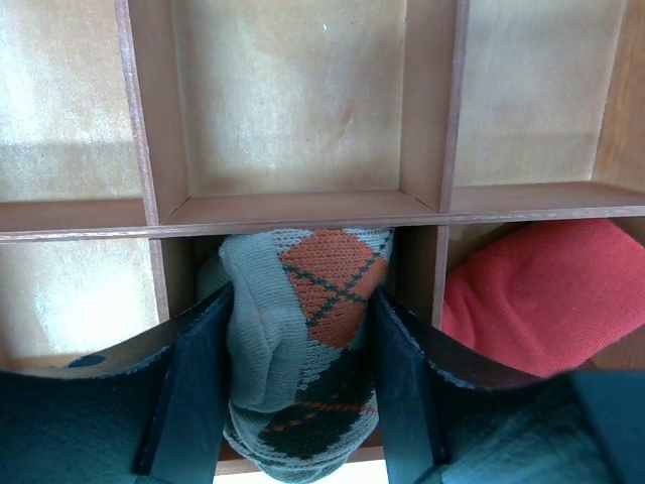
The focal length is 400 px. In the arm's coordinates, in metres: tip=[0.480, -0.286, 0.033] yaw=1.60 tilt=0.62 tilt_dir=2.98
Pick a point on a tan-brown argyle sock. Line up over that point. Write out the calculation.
Tan-brown argyle sock: pixel (302, 343)
Where the gripper would land: (305, 291)
Offset right in the image ≈ -0.004 m
Offset up in the image ≈ -0.002 m
Image right, in the arm's axes = (cos(yaw), sin(yaw)) = (cos(1.60), sin(1.60)) = (-0.029, 1.000)
Image up, in the arm's axes = (-sin(yaw), cos(yaw)) = (-1.000, -0.029)
Move = offset right * image right + offset up * image up = -0.004 * (-0.029, 1.000) + (-0.002) * (-1.000, -0.029) = (0.002, -0.004) m
New position = tip + move = (0.480, -0.286) + (0.002, -0.004) = (0.482, -0.290) m
Length of the move = sqrt(0.002^2 + (-0.004)^2) = 0.004 m
Already lined up (within 0.02 m)? 0.004 < 0.02, so yes
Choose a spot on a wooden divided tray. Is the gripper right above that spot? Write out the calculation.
Wooden divided tray: pixel (302, 210)
Where the gripper would land: (305, 291)
Offset right in the image ≈ -0.002 m
Offset up in the image ≈ 0.034 m
Image right, in the arm's axes = (cos(yaw), sin(yaw)) = (cos(1.60), sin(1.60)) = (-0.029, 1.000)
Image up, in the arm's axes = (-sin(yaw), cos(yaw)) = (-1.000, -0.029)
Move = offset right * image right + offset up * image up = -0.002 * (-0.029, 1.000) + 0.034 * (-1.000, -0.029) = (-0.034, -0.003) m
New position = tip + move = (0.480, -0.286) + (-0.034, -0.003) = (0.446, -0.289) m
Length of the move = sqrt((-0.034)^2 + (-0.003)^2) = 0.034 m
Lined up (within 0.02 m)? 0.034 >= 0.02, so no
